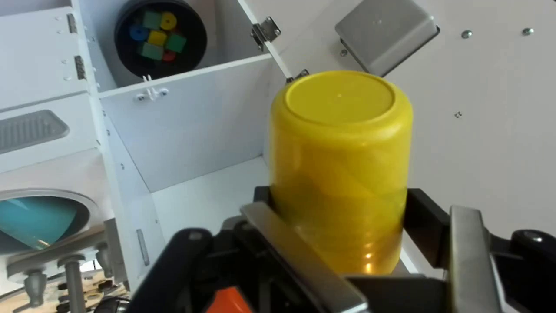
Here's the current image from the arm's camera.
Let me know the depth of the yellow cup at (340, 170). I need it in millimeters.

114

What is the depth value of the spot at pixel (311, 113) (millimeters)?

117

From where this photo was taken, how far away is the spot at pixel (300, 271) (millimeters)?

85

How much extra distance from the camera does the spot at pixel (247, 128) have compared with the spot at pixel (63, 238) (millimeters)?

130

